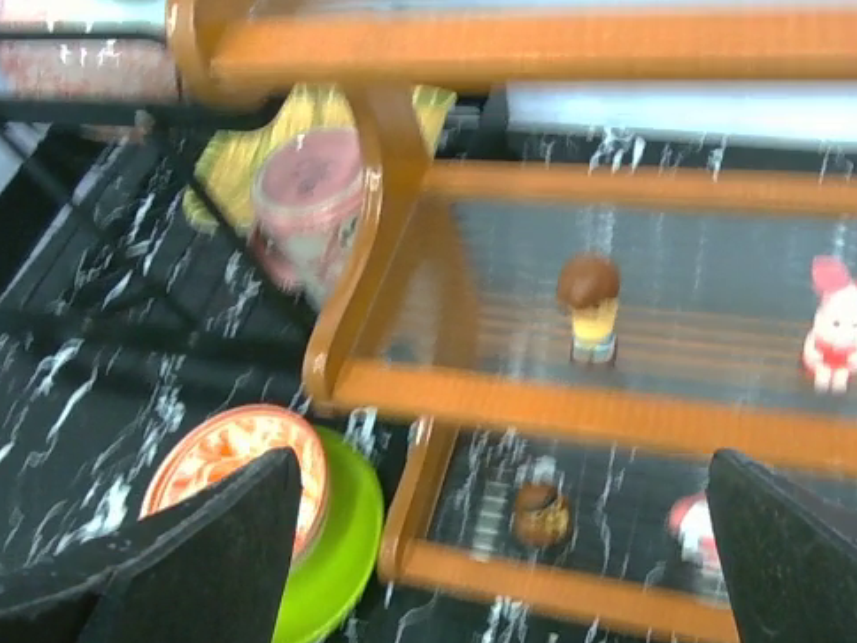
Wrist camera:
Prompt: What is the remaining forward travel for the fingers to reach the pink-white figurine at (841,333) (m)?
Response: 0.086m.

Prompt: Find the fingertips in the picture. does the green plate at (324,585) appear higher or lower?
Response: In the picture, the green plate at (324,585) appears lower than the fingertips.

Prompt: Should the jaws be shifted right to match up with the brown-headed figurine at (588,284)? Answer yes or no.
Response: yes

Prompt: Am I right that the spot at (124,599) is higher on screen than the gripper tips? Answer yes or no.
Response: No.

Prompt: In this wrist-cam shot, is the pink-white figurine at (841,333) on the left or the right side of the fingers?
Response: Easy: right.

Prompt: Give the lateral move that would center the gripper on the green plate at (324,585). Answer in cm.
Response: I'd say 11.0cm to the left.

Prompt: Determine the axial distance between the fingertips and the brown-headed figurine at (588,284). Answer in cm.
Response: 10.7cm along the approach axis.

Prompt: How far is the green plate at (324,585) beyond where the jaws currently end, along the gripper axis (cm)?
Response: That'd be 9.1cm.

